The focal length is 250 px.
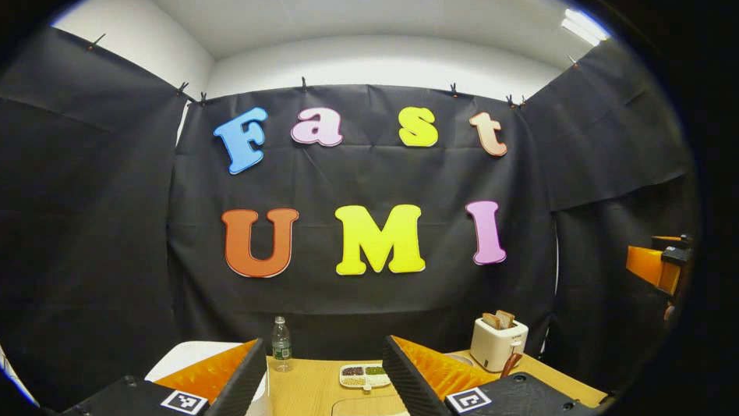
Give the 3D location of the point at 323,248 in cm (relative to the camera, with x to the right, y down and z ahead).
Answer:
(-17.2, 17.4, 92.0)

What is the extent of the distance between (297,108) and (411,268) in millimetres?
946

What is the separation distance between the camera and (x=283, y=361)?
60.7 centimetres

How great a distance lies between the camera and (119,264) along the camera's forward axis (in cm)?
52.5

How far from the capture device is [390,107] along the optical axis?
3.599 ft

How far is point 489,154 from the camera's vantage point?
1.02 metres

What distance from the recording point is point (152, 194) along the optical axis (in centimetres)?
73.5

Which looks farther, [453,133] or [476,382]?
[453,133]

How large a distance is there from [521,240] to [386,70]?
135.8 centimetres

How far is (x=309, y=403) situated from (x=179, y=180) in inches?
43.37

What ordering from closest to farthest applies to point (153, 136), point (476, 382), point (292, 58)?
point (476, 382) < point (153, 136) < point (292, 58)

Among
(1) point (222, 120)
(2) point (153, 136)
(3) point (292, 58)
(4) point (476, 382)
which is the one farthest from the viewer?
(3) point (292, 58)

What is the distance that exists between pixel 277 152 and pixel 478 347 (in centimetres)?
114.6

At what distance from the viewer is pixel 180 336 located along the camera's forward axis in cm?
70.3

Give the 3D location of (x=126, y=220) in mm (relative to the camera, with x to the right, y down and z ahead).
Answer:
(-891, 22, 593)

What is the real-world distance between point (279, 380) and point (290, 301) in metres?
0.36

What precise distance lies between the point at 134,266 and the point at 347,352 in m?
0.93

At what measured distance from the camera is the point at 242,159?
0.97m

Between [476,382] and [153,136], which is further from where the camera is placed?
[153,136]

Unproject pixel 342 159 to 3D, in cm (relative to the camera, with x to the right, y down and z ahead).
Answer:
(-10.7, -22.9, 101.3)

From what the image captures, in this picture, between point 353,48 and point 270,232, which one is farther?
point 353,48

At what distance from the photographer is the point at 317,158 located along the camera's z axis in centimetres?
100.6

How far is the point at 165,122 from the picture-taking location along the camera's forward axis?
2.634ft
